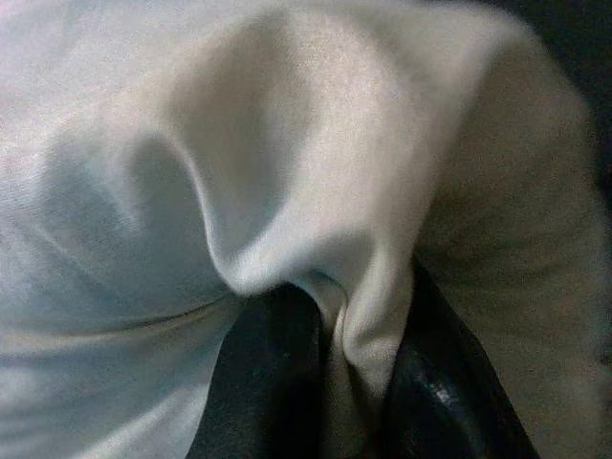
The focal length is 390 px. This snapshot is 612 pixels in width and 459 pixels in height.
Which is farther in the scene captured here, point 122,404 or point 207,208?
point 122,404

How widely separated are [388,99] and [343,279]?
0.094 feet

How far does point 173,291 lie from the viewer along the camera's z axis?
0.08m

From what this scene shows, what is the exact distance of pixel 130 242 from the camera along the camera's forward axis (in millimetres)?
67

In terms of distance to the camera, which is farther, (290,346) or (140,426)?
(140,426)

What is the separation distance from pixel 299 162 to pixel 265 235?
0.01m

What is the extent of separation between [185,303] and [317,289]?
0.03 meters

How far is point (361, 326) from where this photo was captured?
0.06 meters

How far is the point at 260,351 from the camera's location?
0.202 ft

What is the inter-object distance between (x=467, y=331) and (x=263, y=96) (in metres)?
0.05

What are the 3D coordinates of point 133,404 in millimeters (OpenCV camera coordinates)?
(-38, 39, 85)

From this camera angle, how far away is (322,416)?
0.212 ft

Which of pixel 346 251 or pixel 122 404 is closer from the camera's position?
pixel 346 251

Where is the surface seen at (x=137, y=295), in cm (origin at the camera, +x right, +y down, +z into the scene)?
(-3.2, 1.4, 7.5)

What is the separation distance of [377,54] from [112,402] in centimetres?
8.7

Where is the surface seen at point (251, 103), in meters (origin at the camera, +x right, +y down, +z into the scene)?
(-0.009, -0.019, 0.062)

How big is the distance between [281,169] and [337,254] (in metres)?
0.02

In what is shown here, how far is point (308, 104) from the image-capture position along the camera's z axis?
0.06 metres

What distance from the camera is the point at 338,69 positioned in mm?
63

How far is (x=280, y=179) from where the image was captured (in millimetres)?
61

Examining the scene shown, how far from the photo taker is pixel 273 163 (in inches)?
2.41
